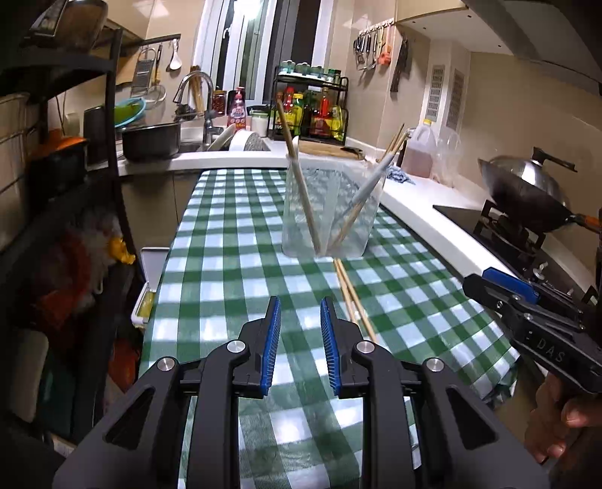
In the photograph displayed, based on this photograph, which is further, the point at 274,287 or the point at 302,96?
the point at 302,96

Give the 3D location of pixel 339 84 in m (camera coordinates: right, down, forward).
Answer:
(0.206, -0.886, 1.042)

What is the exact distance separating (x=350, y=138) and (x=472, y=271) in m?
1.028

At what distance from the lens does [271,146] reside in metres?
0.926

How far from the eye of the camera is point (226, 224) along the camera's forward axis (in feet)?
1.399

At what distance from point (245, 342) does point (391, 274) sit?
0.324m

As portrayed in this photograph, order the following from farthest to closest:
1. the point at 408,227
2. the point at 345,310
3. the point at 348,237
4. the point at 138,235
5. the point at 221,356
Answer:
the point at 138,235
the point at 408,227
the point at 348,237
the point at 345,310
the point at 221,356

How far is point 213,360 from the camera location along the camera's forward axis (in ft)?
0.227

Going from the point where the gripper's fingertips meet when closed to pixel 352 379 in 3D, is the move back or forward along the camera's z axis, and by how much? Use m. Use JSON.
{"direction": "back", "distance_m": 0.064}

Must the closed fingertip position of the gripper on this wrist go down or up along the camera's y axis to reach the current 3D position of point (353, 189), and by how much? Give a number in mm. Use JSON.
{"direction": "up", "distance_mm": 114}

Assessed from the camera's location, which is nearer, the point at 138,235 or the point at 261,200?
the point at 261,200

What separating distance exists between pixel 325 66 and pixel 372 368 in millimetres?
1503

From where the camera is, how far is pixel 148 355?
0.596ft

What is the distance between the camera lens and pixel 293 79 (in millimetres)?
980

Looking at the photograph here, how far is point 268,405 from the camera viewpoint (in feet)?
0.556

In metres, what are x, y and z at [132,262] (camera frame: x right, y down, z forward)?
(-0.657, 0.070, 0.720)

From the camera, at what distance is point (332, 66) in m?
1.060

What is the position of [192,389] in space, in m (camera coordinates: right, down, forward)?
(-0.039, 0.051, 0.063)

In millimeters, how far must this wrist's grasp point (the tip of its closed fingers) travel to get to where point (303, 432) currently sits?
128

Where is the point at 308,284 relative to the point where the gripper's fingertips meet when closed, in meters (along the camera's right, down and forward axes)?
(0.010, 0.020, 0.185)

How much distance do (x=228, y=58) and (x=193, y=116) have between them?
477 mm

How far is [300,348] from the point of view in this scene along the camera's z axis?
0.229m

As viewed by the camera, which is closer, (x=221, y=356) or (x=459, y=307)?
(x=221, y=356)

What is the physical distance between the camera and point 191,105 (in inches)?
41.07

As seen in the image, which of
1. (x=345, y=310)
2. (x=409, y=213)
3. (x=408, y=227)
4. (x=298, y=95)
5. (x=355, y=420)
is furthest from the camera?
(x=298, y=95)

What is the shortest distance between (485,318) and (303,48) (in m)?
1.527

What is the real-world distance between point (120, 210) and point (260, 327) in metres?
0.857
